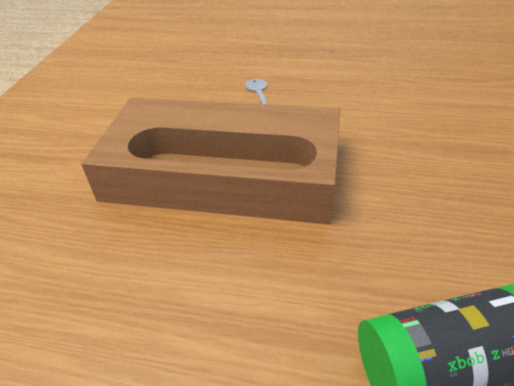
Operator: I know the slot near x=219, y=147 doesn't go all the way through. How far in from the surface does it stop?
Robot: 1.2 inches.
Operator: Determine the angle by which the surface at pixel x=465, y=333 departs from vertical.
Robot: 78°.
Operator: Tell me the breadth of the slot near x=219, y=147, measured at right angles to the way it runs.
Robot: 1.8 inches.
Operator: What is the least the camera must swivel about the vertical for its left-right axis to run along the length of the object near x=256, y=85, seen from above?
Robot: 87°.
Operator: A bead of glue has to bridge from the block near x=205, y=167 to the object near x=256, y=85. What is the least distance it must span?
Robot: 2.5 inches.
